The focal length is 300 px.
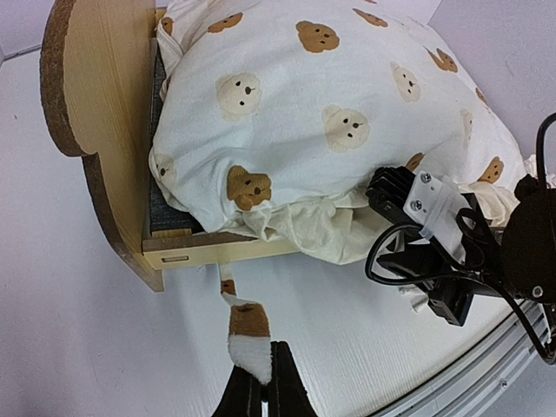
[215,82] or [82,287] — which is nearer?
[215,82]

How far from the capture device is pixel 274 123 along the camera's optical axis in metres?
0.201

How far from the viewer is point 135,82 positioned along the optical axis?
0.671ft

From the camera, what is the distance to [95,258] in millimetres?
280

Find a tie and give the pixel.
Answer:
[247,333]

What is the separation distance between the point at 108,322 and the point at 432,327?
37.3cm

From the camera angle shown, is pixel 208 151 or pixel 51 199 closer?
pixel 208 151

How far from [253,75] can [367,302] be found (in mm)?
265

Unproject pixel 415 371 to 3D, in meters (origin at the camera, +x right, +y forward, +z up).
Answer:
(0.172, 0.281, -0.198)

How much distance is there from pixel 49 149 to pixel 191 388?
35.3 cm

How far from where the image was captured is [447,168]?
9.35 inches

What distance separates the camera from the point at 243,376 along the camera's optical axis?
2.79 inches

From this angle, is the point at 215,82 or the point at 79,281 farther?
the point at 79,281

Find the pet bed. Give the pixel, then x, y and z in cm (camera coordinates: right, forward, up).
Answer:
(100,104), at (-7.9, 11.7, 4.6)

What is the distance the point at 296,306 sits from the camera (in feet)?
0.981

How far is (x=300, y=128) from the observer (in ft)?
0.649

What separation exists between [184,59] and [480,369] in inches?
19.24

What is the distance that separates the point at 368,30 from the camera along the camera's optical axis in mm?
221

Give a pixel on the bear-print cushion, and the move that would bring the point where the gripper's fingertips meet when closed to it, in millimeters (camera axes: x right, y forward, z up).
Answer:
[347,95], offset (56, 104, 129)

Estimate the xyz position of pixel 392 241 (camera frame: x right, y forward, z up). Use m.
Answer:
(0.093, 0.212, -0.029)
